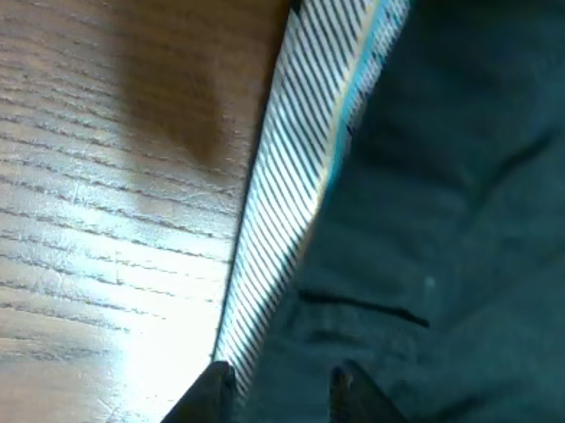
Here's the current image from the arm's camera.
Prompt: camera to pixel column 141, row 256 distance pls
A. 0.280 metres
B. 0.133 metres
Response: B

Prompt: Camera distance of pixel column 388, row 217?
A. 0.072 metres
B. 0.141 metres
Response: B

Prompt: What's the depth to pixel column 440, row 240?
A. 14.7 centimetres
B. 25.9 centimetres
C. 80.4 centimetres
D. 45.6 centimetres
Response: A

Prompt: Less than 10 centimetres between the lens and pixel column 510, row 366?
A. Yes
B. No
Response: B

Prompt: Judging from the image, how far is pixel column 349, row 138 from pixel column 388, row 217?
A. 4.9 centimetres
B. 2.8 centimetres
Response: B

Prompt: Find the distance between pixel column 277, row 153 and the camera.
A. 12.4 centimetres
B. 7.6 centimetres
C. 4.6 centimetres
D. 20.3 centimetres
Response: A

